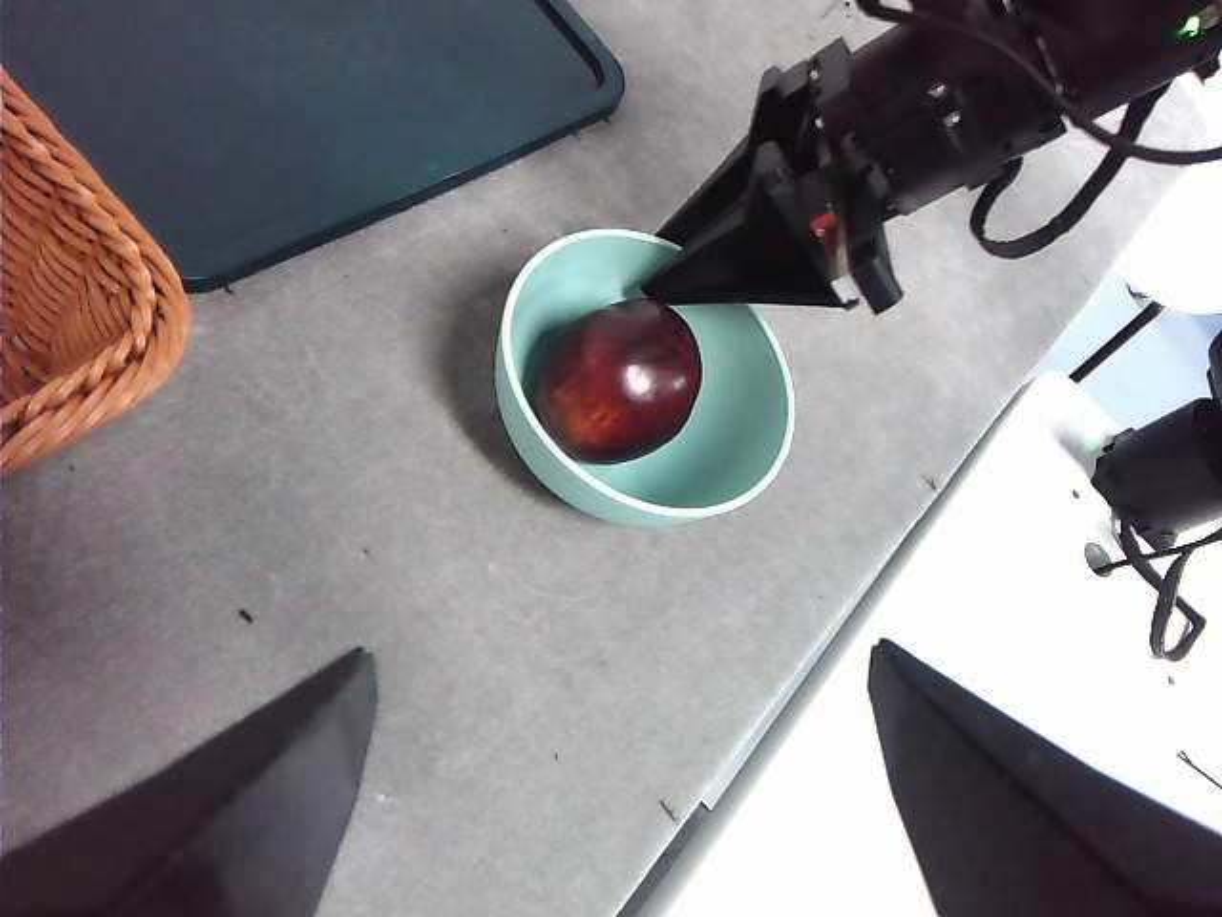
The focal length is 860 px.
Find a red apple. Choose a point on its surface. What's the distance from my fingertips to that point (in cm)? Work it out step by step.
Where the fingertips would meet: at (632, 668), depth ≈ 12.3 cm
Red apple: at (617, 386), depth ≈ 31.3 cm
Forward = object depth - fingertip depth = 31.3 - 12.3 = 19.0 cm
Right of the fingertips ≈ -0.4 cm
Down from the fingertips ≈ -5.6 cm
Total distance = √(forward² + right² + down²) = √(19.0² + (-0.4)² + (-5.6)²) = 19.8 cm
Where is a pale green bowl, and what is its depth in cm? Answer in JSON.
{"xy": [732, 447], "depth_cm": 34.8}
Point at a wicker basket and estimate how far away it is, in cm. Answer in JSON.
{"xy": [96, 314], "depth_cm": 25.0}
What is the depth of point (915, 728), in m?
0.104
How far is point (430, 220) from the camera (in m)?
0.372
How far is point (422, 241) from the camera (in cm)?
36.5
